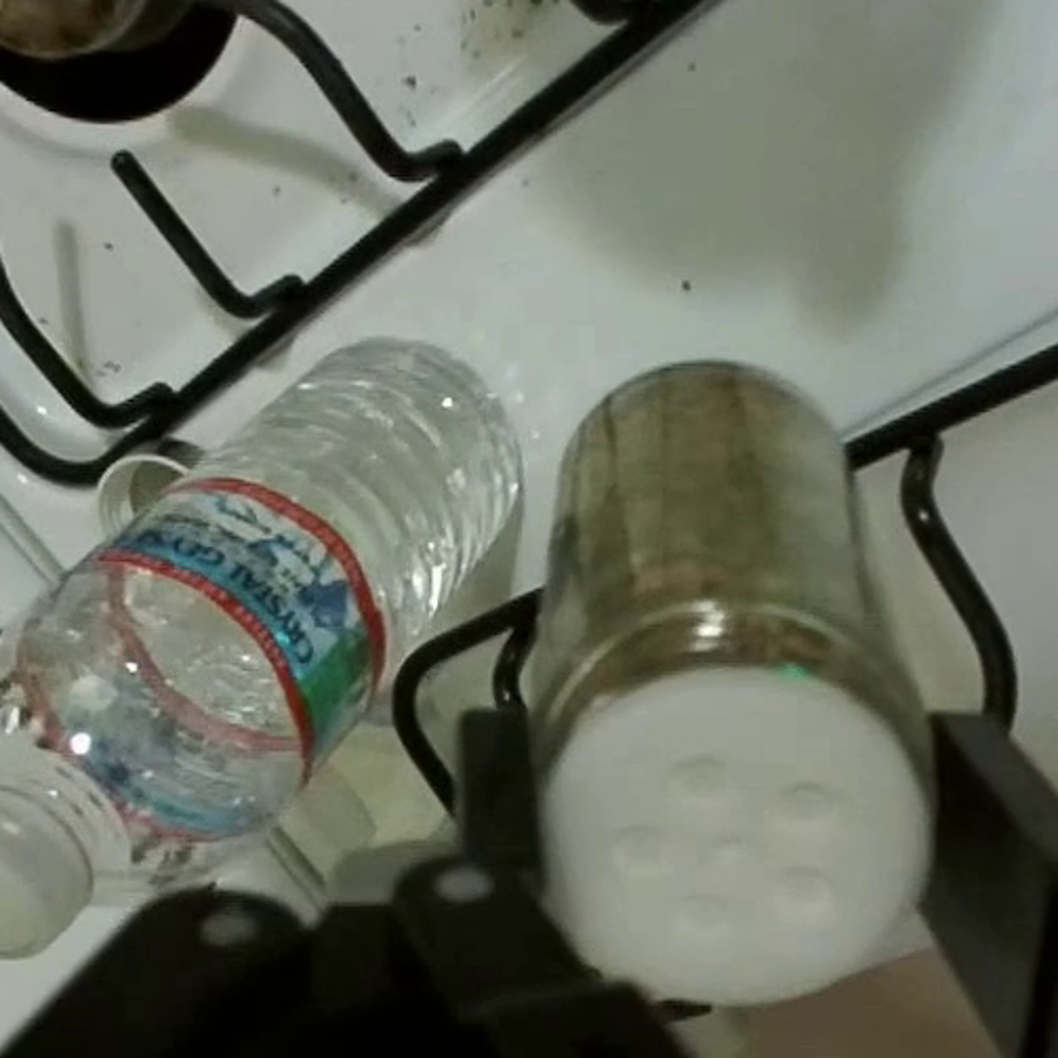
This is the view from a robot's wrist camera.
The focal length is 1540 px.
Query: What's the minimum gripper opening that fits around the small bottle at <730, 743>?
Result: 3.7 centimetres
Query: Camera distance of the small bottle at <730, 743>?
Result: 14.7 centimetres
